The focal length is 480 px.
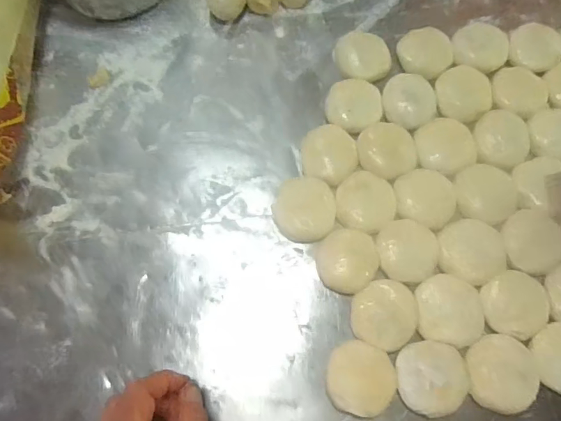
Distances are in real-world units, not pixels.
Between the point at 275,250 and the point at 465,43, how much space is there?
0.299 metres

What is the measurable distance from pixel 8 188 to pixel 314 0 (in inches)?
15.11

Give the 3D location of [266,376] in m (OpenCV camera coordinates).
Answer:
(-0.012, 0.146, 0.422)

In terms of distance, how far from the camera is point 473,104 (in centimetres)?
48.7

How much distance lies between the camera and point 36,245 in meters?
0.462

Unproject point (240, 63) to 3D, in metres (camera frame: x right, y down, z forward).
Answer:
(-0.043, -0.160, 0.523)

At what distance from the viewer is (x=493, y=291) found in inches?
16.84

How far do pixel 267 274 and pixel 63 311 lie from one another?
19.1cm

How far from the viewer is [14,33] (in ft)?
1.559

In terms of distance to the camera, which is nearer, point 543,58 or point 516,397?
point 516,397

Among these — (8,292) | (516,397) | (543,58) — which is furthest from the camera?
(543,58)

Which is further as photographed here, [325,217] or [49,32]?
[49,32]

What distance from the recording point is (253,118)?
0.500 m

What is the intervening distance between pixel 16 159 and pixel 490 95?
486mm

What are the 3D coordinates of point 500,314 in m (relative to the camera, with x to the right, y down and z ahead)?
(0.194, 0.091, 0.423)

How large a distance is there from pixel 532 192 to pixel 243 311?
295 millimetres

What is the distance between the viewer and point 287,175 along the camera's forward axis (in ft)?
1.574

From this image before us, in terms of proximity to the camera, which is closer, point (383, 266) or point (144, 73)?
point (383, 266)

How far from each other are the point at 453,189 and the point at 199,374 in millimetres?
293

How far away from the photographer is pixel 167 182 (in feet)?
1.580

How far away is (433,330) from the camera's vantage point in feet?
1.385

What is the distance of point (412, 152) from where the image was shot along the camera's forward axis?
0.475 m

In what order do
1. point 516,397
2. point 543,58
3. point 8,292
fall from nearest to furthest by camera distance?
point 516,397 → point 8,292 → point 543,58
